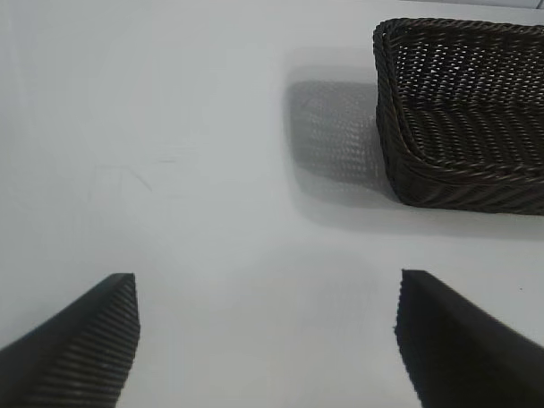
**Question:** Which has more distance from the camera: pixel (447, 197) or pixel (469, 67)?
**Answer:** pixel (469, 67)

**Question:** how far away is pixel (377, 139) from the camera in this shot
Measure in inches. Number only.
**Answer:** 19.6

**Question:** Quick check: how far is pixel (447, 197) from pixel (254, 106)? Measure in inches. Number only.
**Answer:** 8.9

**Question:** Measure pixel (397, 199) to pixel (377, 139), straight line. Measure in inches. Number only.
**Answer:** 3.3

